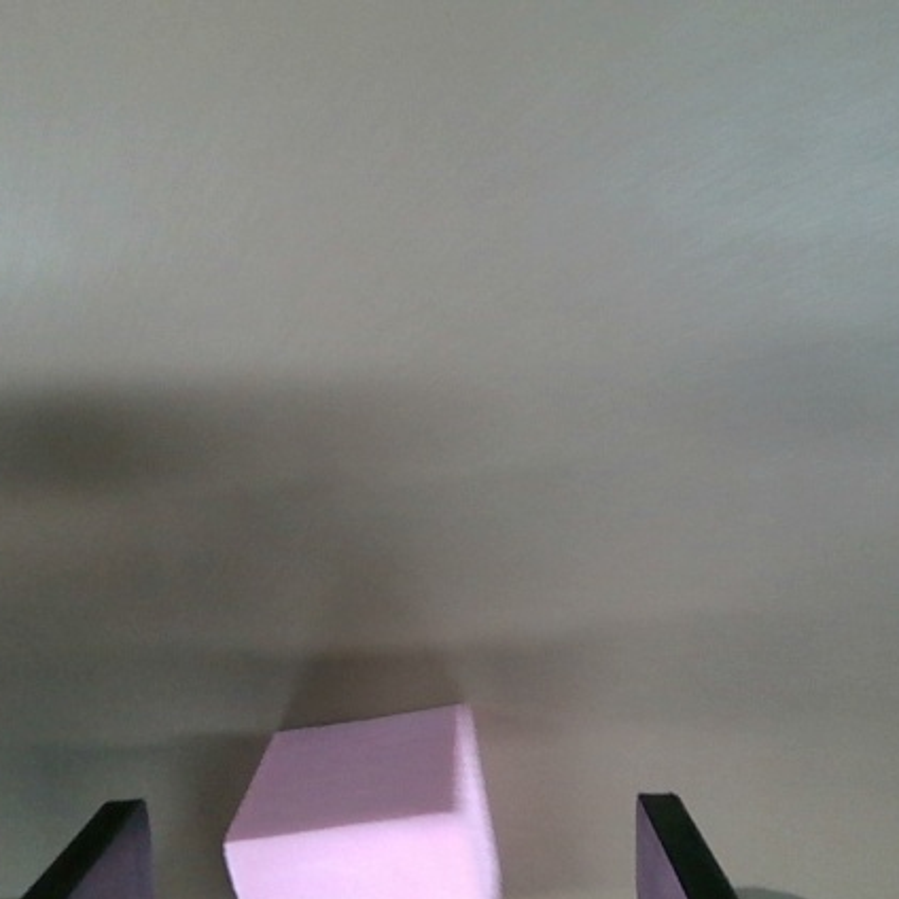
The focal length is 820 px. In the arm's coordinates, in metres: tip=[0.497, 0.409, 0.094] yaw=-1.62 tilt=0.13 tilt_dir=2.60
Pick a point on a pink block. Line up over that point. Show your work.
Pink block: pixel (361, 838)
Going straight down, the gripper lands at: (428, 640)
Offset right in the image ≈ -0.011 m
Offset up in the image ≈ -0.024 m
Image right, in the arm's axes = (cos(yaw), sin(yaw)) = (cos(-1.62), sin(-1.62)) = (-0.049, -0.999)
Image up, in the arm's axes = (-sin(yaw), cos(yaw)) = (0.999, -0.049)
Move = offset right * image right + offset up * image up = -0.011 * (-0.049, -0.999) + (-0.024) * (0.999, -0.049) = (-0.023, 0.012) m
Target = tip + move = (0.497, 0.409) + (-0.023, 0.012) = (0.474, 0.421) m
Length of the move = sqrt((-0.023)^2 + 0.012^2) = 0.026 m
Lined up already (within 0.02 m)? 0.026 >= 0.02, so no
